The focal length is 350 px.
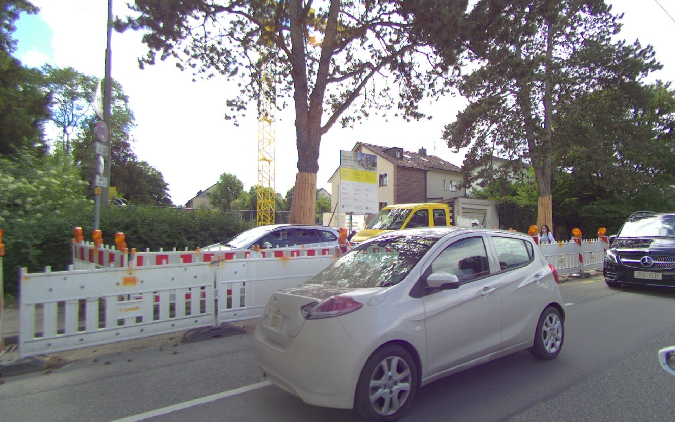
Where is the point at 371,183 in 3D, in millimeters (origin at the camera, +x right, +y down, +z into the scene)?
(1383, -1317, 15489)

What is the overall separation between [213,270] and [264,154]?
40.1 meters

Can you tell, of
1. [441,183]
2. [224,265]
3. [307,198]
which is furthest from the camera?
[441,183]

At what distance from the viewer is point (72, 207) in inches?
308

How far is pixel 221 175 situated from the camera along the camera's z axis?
67.6 metres

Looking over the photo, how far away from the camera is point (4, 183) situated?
7952mm

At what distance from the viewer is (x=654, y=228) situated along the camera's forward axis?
377 inches

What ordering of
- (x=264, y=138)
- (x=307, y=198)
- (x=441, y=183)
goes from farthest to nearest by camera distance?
(x=264, y=138), (x=441, y=183), (x=307, y=198)

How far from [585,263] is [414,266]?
401 inches

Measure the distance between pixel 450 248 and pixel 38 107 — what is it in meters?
28.0

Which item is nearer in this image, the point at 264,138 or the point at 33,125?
the point at 33,125

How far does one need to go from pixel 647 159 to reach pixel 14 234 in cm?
3308

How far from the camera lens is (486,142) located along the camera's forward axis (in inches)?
1016

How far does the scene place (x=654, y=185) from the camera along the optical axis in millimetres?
27952

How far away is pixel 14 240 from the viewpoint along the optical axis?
24.0 feet

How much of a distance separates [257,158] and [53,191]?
116 feet

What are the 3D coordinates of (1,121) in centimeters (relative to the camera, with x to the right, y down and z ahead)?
(-1893, -492, 1935)

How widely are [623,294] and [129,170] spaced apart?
78329 mm

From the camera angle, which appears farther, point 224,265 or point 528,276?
point 224,265

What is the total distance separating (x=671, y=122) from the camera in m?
26.2

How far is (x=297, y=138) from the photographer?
39.7 feet

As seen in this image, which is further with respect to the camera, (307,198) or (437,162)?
(437,162)

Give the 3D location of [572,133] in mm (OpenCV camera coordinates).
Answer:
(16391, -5403, 24462)
